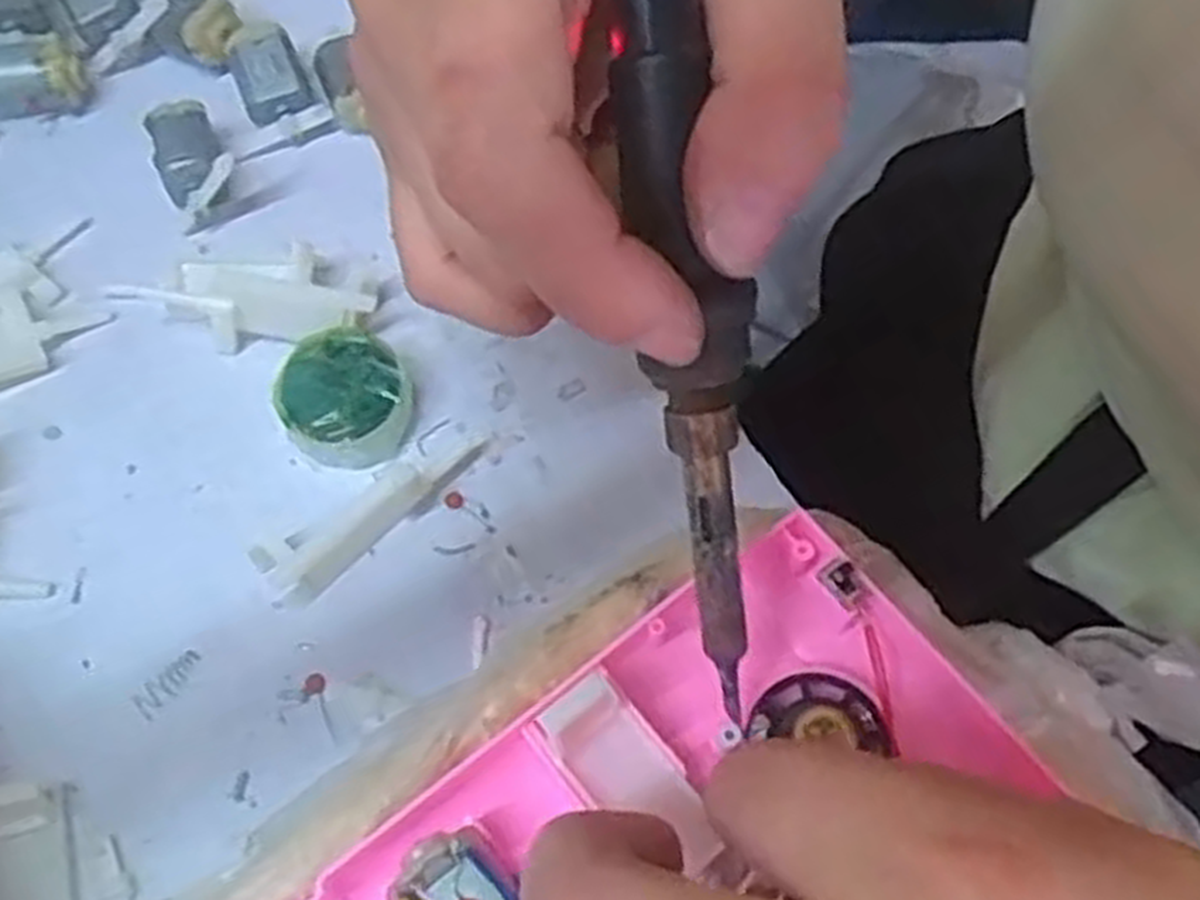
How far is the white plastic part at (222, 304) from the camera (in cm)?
29.5
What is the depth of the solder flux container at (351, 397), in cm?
28.4
